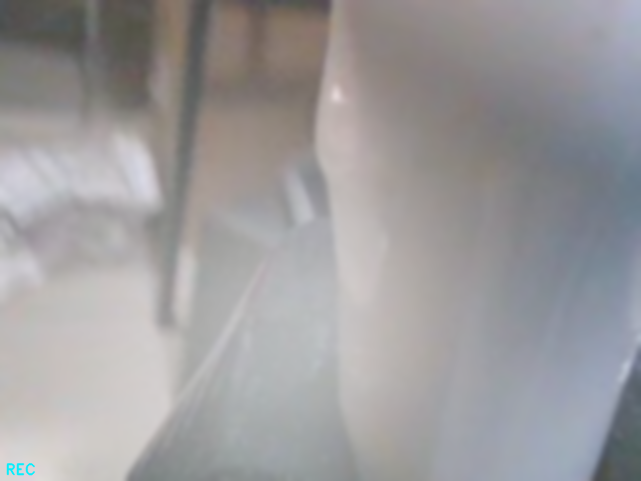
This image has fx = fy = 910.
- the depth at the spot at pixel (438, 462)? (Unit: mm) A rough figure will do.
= 60
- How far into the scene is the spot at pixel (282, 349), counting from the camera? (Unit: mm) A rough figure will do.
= 72
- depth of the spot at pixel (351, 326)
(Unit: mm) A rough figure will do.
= 62
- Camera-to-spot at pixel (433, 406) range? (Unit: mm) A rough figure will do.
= 58
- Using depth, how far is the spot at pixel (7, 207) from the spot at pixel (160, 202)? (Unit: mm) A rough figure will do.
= 197
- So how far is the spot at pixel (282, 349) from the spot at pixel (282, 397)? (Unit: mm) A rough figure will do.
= 5
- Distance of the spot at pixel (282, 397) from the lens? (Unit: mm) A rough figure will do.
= 68
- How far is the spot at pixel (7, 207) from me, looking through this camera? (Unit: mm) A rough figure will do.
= 1206
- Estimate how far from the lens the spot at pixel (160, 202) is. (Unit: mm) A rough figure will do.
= 1246
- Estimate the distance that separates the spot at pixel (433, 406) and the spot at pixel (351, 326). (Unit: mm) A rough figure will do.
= 8
